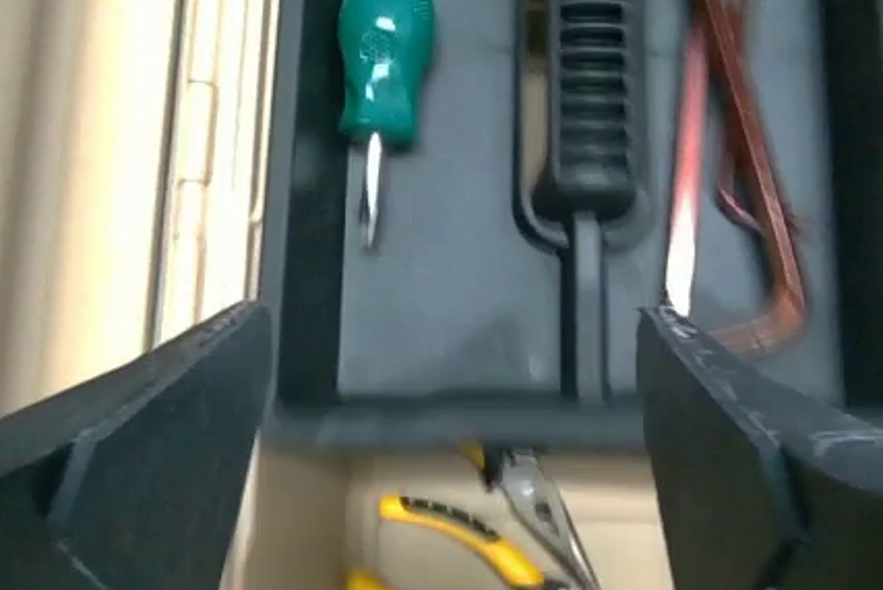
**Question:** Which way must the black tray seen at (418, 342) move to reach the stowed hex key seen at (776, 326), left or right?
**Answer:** right

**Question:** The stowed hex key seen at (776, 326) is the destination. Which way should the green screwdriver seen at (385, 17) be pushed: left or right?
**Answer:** right

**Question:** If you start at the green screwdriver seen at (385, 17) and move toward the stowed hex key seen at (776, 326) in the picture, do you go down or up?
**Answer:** down

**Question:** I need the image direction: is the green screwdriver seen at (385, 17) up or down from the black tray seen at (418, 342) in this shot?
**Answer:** up

